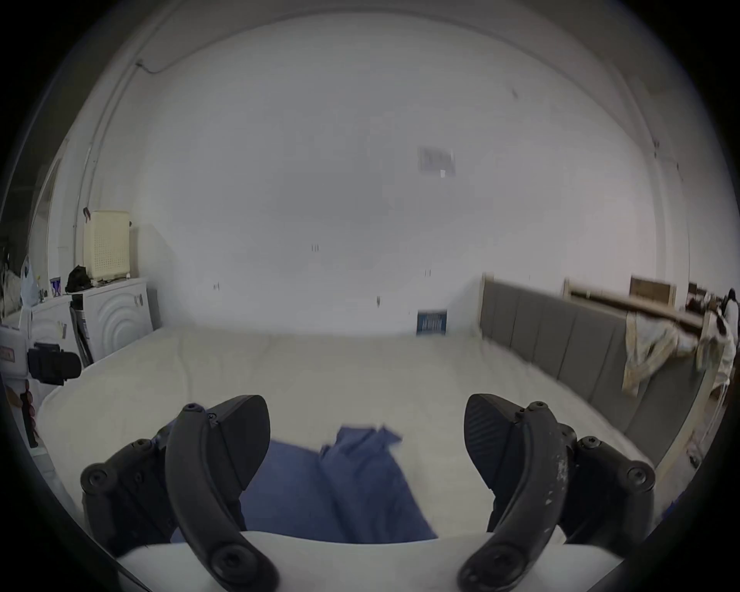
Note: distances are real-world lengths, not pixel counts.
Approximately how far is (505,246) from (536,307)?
63.2cm

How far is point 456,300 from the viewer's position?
120.2 cm

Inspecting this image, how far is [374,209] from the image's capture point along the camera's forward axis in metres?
1.092

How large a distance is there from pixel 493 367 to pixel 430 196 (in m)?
0.908

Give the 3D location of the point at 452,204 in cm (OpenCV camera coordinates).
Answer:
(46.3, -51.7, 110.6)

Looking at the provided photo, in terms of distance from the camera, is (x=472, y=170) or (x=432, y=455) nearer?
(x=432, y=455)

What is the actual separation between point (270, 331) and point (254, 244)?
501mm

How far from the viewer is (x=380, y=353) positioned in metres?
0.929

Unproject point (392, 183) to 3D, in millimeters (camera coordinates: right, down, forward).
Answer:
(119, -610, 1071)

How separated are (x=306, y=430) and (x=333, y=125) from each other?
1.403m

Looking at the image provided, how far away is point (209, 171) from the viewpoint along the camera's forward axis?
0.978 meters

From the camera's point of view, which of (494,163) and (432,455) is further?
(494,163)

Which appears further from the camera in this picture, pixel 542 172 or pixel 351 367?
pixel 542 172

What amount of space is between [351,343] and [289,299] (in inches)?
16.85

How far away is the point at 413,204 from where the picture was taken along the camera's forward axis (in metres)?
1.097

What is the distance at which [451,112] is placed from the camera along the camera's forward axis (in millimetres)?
986

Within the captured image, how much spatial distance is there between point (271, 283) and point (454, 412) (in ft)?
3.484

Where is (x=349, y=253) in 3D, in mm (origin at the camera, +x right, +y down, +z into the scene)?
(-108, -230, 1127)

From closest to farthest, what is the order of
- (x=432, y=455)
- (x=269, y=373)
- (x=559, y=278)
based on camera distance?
1. (x=432, y=455)
2. (x=269, y=373)
3. (x=559, y=278)

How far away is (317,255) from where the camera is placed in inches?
44.03

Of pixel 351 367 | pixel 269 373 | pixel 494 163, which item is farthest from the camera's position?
pixel 494 163

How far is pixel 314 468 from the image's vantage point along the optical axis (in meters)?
0.350

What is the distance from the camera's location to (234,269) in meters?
1.104
